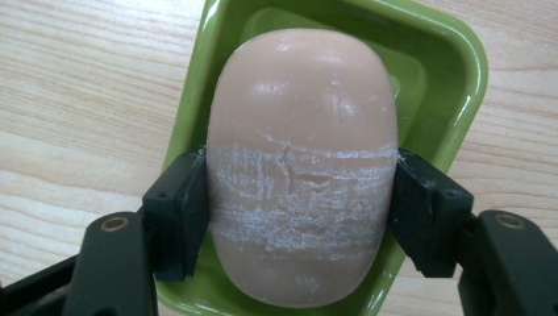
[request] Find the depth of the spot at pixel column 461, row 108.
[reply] It's roughly 9.4 centimetres from the lens.
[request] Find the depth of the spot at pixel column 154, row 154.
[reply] It's roughly 13.3 centimetres from the lens.
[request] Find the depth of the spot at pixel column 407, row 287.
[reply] It's roughly 14.2 centimetres from the lens.
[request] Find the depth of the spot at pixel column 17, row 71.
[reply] It's roughly 12.7 centimetres from the lens.
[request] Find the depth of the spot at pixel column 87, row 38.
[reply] It's roughly 12.2 centimetres from the lens.
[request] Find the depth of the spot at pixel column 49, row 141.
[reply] It's roughly 13.4 centimetres from the lens.
